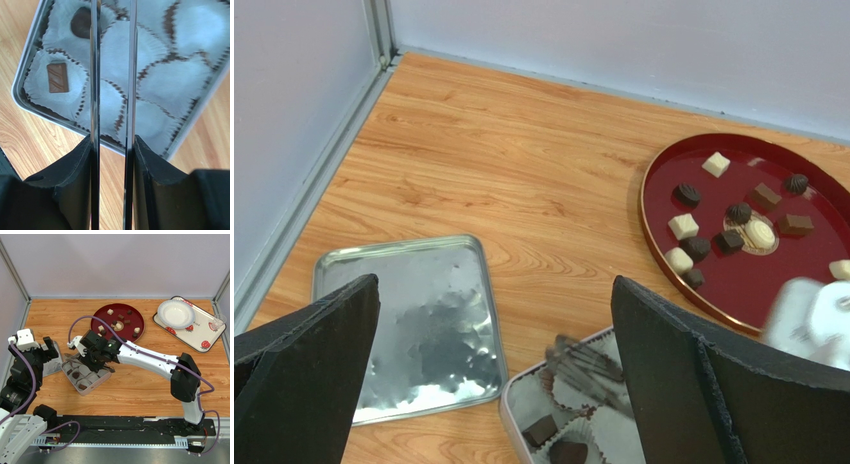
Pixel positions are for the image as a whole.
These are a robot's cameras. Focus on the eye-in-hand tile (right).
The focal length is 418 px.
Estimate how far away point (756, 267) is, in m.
0.499
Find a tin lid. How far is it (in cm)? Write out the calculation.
Location: (407, 330)
Endpoints: (392, 242), (423, 414)
Span in pixels = √((423 − 392)² + (414 − 242)²) = 175 px
Physical span ≈ 19.0 cm
Distance = focal length × physical span / span in pixels = 418 × 19.0 / 175 = 45.4 cm
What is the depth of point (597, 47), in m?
0.626
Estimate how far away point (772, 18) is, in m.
0.540
